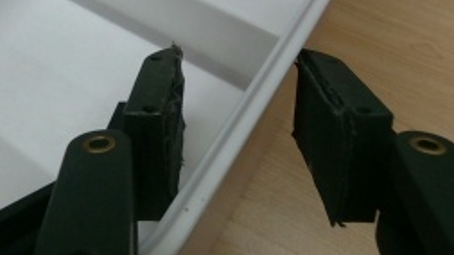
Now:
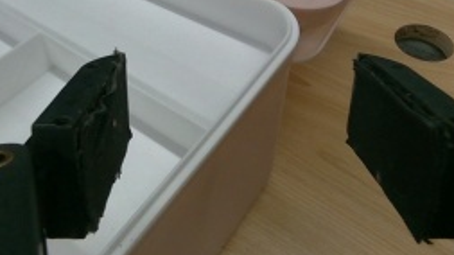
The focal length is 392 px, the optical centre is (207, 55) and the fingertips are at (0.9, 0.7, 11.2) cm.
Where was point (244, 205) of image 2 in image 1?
[263, 147]
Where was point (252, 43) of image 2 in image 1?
out of view
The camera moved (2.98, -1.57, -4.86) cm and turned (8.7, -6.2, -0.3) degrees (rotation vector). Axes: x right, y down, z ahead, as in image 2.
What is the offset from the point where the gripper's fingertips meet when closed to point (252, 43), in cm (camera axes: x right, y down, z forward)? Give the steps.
In image 1: out of view, so can't triangulate
Depth by eye ≈ 20.3 cm
Right of the camera = (x − centre x) × depth / focal length = (252 − 207) × 20.3 / 392 = 2.3 cm
Down from the camera = (y − centre y) × depth / focal length = (43 − 55) × 20.3 / 392 = -0.6 cm
Offset = (right, down, depth) − fingertips = (2.3, -0.6, 20.3) − (0.9, 0.7, 11.2) = (1.4, -1.3, 9.1) cm
If I closed now, would that point be between the fingertips? no
